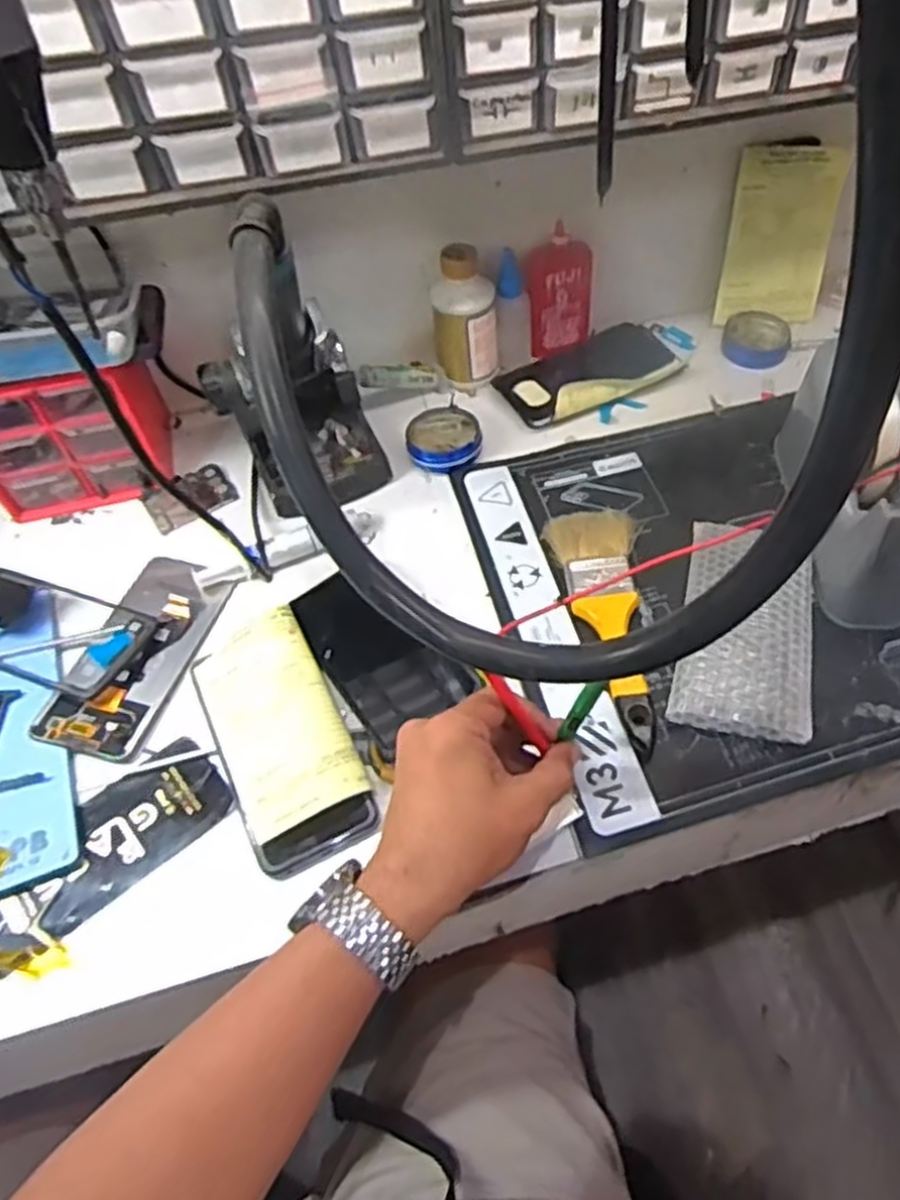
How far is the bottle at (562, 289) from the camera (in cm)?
71.5
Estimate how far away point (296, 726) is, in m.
0.501
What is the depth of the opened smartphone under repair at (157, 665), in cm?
56.1
